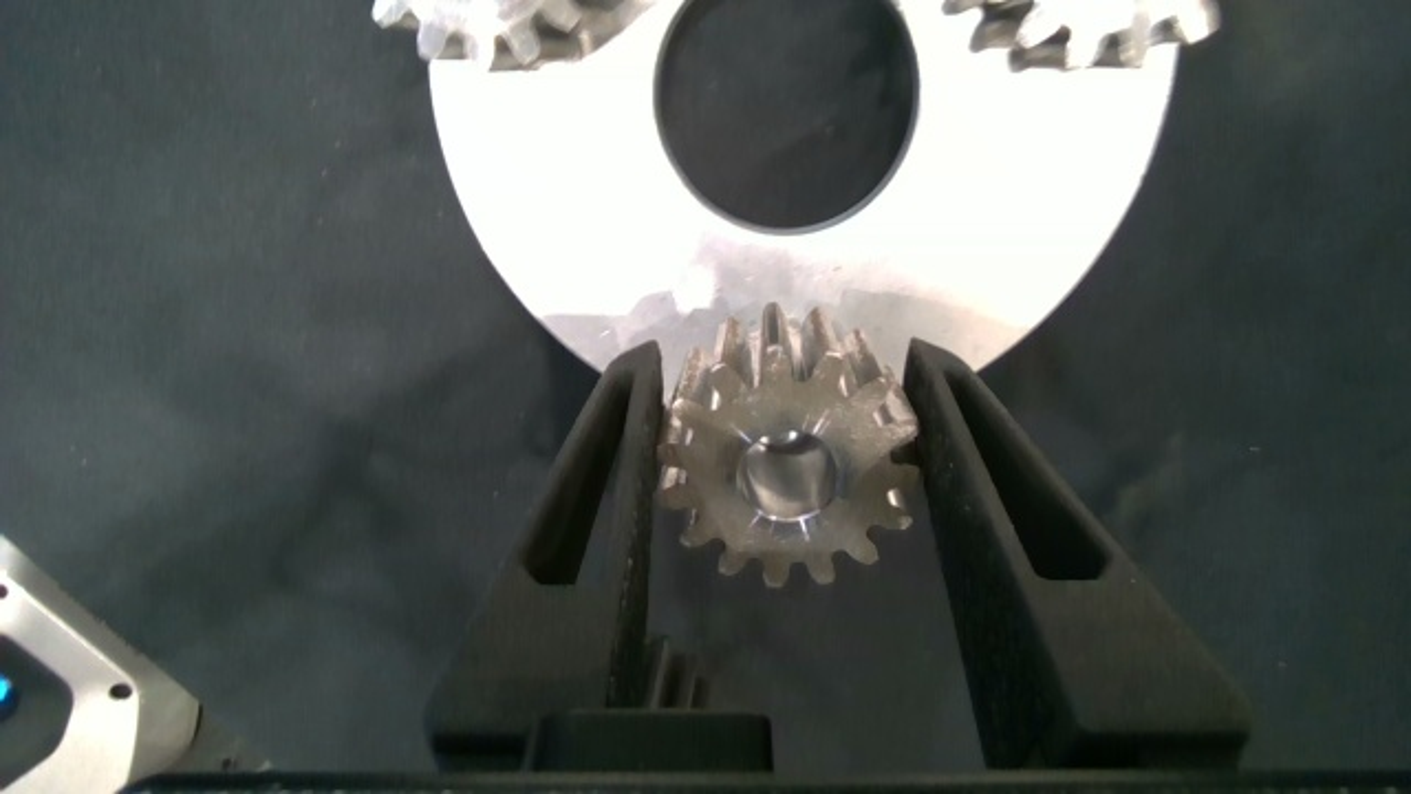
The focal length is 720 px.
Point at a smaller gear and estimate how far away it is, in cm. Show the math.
Pixel: (788, 477)
Endpoints: (789, 323), (789, 567)
Size in the image = 567 - 323 = 244 px
Real size ≈ 3.9 cm
Depth = focal length × real size / size in the image = 720 × 3.9 / 244 = 11.5 cm
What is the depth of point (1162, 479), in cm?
16.7
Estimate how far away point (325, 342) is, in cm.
17.3
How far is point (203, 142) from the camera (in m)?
0.155
